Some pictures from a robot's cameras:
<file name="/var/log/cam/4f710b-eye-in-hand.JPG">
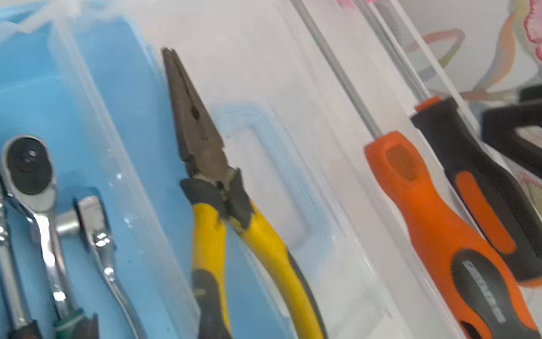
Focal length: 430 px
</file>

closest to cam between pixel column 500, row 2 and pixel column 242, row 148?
pixel column 242, row 148
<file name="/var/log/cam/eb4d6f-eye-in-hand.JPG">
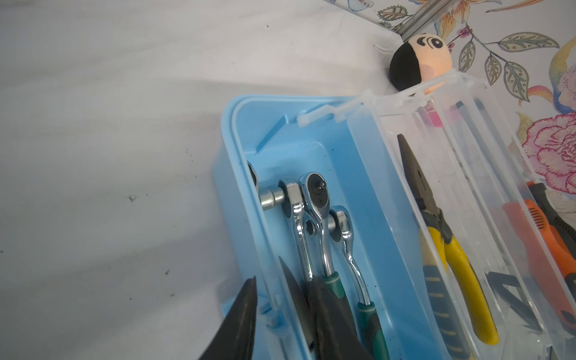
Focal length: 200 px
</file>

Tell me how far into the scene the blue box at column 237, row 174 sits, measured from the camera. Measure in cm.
10.5
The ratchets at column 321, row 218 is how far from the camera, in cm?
17.9
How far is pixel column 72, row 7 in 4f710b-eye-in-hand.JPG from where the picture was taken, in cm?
16.6
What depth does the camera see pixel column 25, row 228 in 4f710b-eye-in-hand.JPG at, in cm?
20.9
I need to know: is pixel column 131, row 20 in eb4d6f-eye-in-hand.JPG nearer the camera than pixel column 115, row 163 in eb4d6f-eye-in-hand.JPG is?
No.
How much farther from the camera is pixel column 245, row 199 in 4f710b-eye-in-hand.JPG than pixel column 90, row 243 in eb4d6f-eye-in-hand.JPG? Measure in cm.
9.0
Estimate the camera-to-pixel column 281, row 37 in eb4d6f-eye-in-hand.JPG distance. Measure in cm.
27.3
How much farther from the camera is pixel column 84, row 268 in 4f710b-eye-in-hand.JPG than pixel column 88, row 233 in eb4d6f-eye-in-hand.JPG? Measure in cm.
10.7
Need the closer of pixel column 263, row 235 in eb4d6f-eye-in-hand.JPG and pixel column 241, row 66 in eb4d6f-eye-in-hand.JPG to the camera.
pixel column 263, row 235 in eb4d6f-eye-in-hand.JPG
